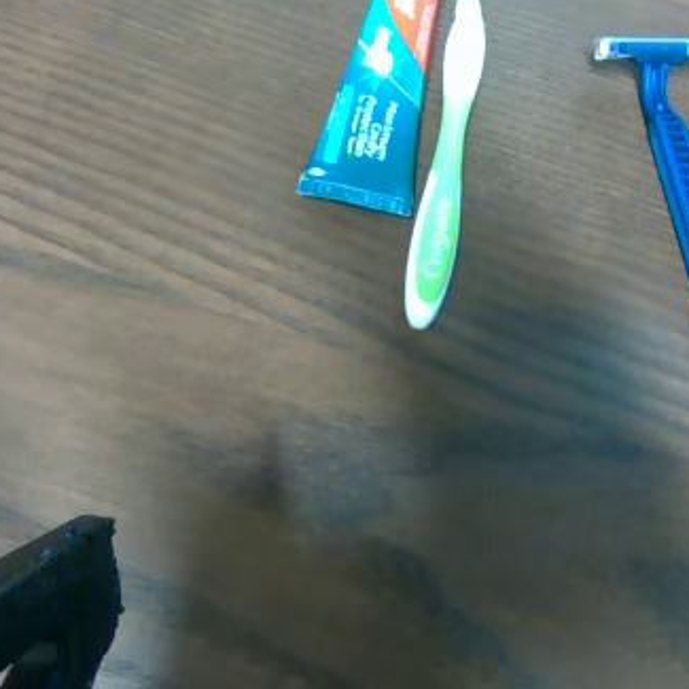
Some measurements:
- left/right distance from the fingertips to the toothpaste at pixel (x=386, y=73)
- Left: 15mm
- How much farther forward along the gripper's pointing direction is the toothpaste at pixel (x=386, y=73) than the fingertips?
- 157mm
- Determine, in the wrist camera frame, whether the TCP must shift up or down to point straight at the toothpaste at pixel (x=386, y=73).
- Up
